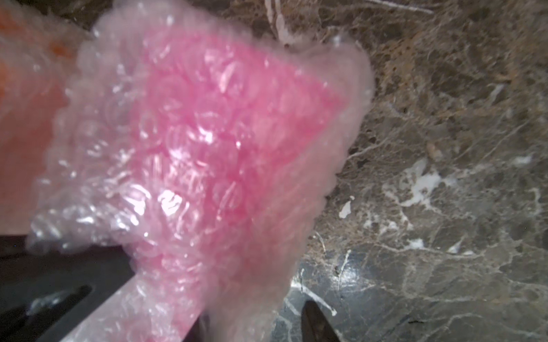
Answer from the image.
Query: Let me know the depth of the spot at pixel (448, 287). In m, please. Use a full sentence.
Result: The distance from the camera to the spot at pixel (448, 287) is 0.15m.
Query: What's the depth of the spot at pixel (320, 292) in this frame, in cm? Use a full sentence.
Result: From the lens, the spot at pixel (320, 292) is about 16cm away.
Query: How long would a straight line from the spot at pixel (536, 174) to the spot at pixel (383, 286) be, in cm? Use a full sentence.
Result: The actual distance between the spot at pixel (536, 174) and the spot at pixel (383, 286) is close to 11cm.
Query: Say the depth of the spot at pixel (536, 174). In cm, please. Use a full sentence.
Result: The spot at pixel (536, 174) is at a depth of 15cm.
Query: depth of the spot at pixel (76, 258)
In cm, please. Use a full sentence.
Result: From the viewpoint of this photo, the spot at pixel (76, 258) is 7cm away.
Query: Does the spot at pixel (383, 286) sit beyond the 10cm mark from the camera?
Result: Yes.
